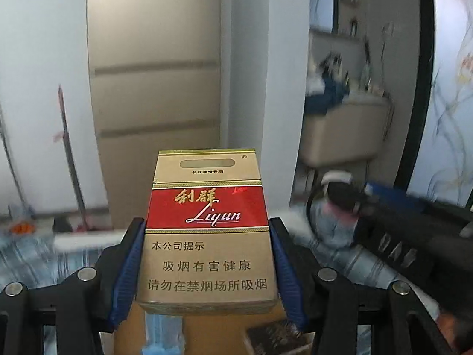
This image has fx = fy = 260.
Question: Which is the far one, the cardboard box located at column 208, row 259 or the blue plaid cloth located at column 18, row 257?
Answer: blue plaid cloth

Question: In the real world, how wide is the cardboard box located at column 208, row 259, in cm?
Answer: 5.3

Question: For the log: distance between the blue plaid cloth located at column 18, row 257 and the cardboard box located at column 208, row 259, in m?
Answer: 0.388

